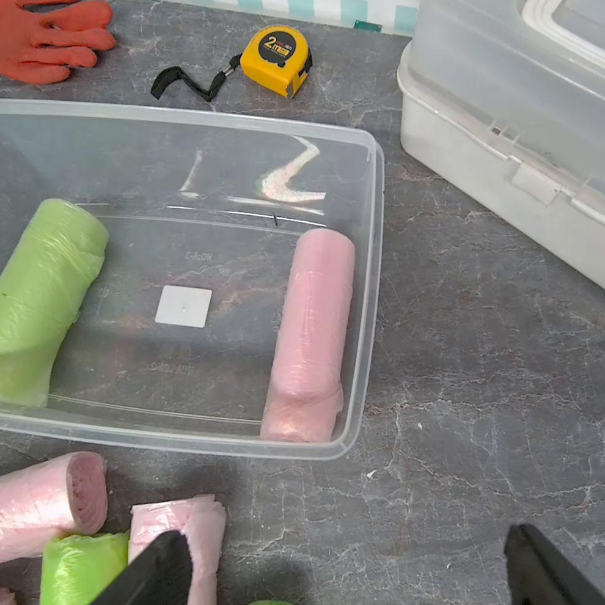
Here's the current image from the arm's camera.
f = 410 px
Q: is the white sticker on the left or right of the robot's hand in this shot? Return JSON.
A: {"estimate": "left"}
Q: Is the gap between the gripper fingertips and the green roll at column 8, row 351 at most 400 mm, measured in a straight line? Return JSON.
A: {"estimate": true}
